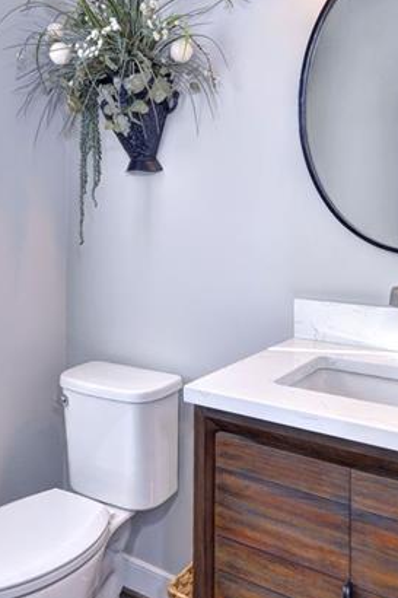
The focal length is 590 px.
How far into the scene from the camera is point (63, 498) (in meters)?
1.72

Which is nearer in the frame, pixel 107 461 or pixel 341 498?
pixel 341 498

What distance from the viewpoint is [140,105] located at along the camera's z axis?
171 centimetres

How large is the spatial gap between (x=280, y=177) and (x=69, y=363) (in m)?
1.08

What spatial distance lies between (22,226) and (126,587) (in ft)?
4.07

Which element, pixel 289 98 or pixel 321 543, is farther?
pixel 289 98

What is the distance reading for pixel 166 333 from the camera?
196 cm

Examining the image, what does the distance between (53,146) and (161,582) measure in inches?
58.2

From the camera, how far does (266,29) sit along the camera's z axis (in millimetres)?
1615

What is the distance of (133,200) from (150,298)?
0.33m

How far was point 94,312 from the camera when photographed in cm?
213

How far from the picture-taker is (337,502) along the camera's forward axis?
1.17 m

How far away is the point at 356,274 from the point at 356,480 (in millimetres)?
597

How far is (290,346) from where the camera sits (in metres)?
1.60

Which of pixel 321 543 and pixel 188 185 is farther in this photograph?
pixel 188 185

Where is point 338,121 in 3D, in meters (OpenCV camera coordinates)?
(0.38, -0.48, 1.54)

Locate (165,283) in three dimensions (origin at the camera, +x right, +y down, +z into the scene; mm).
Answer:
(-110, -57, 1936)

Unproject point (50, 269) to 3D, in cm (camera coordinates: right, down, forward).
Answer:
(-53, -11, 211)

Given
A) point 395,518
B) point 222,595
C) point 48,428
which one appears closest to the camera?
point 395,518

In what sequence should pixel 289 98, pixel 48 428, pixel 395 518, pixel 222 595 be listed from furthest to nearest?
pixel 48 428 > pixel 289 98 > pixel 222 595 > pixel 395 518

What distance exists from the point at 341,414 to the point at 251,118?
92 cm

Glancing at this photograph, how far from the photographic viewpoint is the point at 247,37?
165 centimetres

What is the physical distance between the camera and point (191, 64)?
1.74m
